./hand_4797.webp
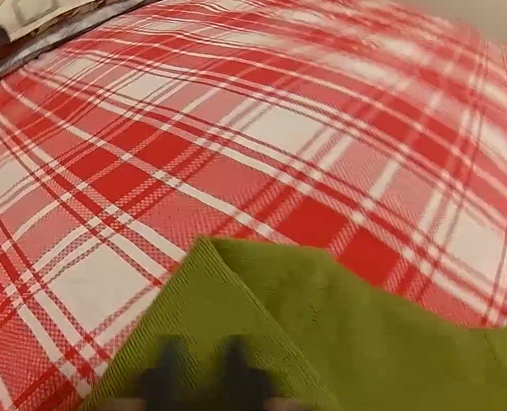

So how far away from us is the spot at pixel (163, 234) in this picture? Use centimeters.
17 cm
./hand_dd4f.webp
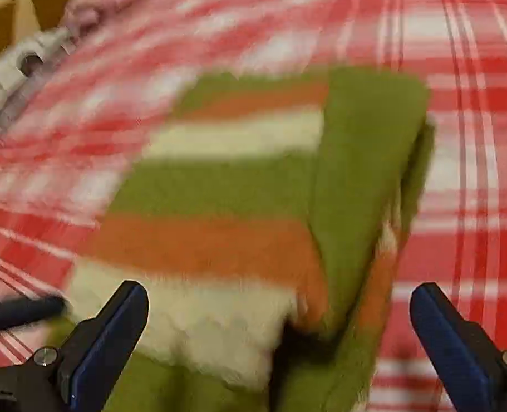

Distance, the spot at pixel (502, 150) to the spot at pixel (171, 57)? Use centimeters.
44 cm
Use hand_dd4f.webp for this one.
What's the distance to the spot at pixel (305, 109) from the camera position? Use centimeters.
22 cm
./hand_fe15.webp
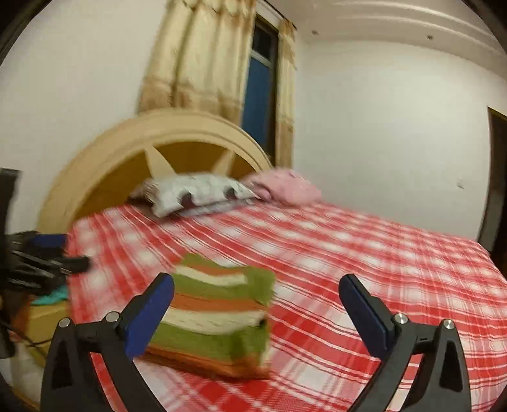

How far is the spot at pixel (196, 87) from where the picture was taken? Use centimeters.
105 cm
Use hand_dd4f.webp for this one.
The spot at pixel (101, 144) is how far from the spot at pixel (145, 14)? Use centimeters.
56 cm
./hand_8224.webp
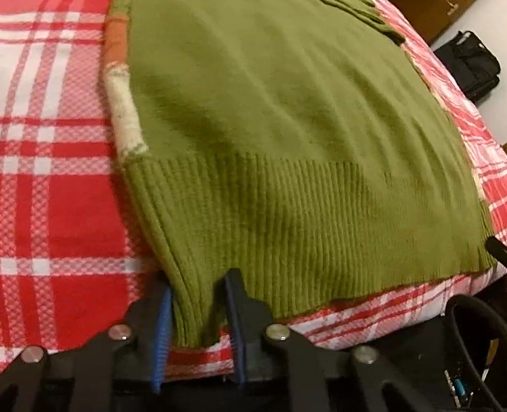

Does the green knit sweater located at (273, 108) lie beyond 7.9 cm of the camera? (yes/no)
yes
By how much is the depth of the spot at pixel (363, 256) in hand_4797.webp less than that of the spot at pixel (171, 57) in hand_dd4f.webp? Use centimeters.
30 cm
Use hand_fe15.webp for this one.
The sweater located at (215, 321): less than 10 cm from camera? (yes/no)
no
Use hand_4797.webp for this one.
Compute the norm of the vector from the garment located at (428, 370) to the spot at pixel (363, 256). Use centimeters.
7 cm
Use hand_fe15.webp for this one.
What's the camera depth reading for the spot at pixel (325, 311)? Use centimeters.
34 cm
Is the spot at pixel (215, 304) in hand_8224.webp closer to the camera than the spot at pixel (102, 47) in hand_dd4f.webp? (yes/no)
yes
